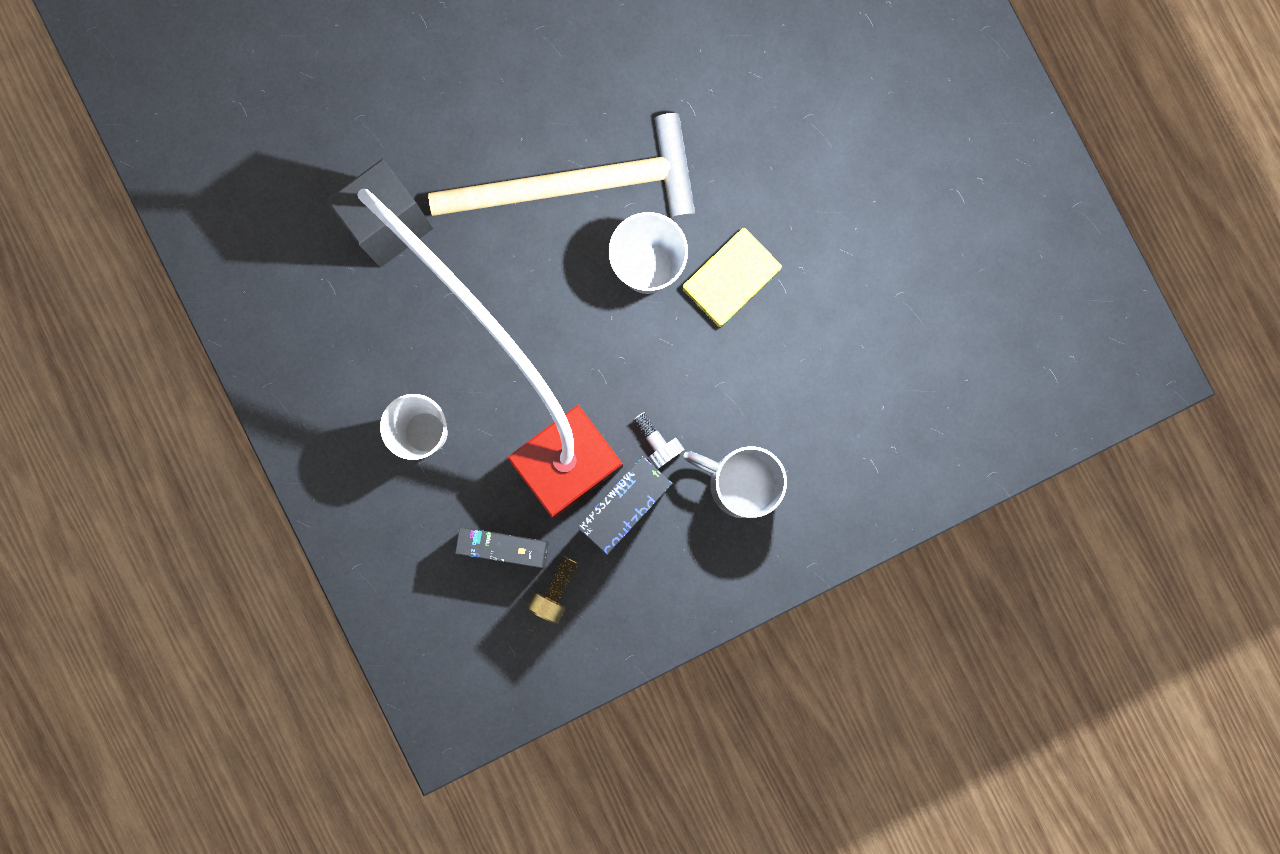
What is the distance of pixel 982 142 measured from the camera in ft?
6.063

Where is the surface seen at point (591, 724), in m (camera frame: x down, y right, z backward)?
(0.448, -0.073, -2.557)

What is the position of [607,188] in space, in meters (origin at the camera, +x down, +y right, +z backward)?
(-0.257, -0.035, -1.829)

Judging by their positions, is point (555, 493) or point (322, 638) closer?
point (555, 493)

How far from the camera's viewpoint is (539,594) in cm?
179.8

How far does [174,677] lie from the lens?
2.557 m

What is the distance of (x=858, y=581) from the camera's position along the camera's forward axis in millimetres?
2572

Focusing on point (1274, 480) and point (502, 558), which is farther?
point (1274, 480)

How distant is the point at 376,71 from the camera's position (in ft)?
6.063

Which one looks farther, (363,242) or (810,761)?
(810,761)

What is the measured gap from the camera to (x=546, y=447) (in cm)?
173.1

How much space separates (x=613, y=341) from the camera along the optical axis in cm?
183.3

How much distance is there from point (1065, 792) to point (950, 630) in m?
0.296

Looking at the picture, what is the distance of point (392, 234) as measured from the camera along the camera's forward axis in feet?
5.704

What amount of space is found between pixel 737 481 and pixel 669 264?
0.804 ft

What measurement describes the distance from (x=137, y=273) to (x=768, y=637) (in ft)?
3.635

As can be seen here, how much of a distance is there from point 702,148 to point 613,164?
3.96 inches
